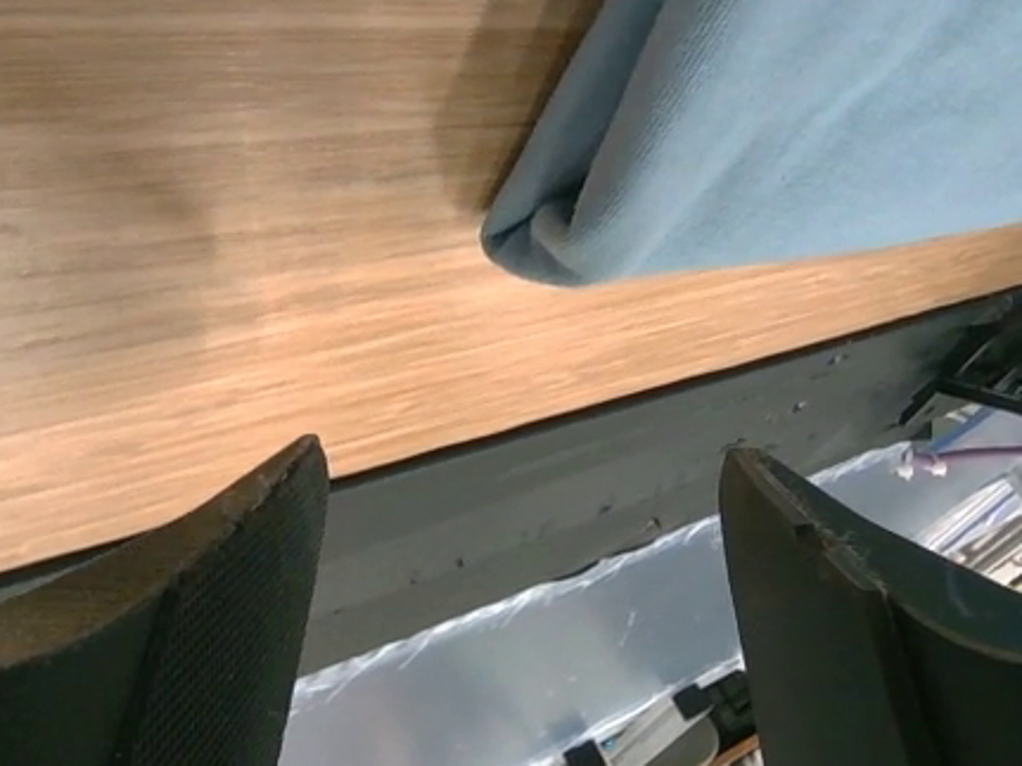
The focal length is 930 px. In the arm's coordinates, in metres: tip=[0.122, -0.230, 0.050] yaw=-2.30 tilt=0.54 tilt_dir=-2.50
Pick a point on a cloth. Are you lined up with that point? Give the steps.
Cloth: at (914, 8)
Spot straight below the gripper: (411, 278)
Gap right in the image ≈ 0.082 m
Gap up in the image ≈ 0.044 m
Image right, in the arm's axes = (cos(yaw), sin(yaw)) = (cos(-2.30), sin(-2.30)) = (-0.666, -0.746)
Image up, in the arm's axes = (-sin(yaw), cos(yaw)) = (0.746, -0.666)
Move = gap right × image right + gap up × image up = 0.082 × (-0.666, -0.746) + 0.044 × (0.746, -0.666) = (-0.022, -0.090) m
New position = tip + move = (0.122, -0.230) + (-0.022, -0.090) = (0.100, -0.320) m
Length of the move = √((-0.022)² + (-0.090)²) = 0.093 m
Lined up (within 0.02 m)? 0.093 ≥ 0.02, so no
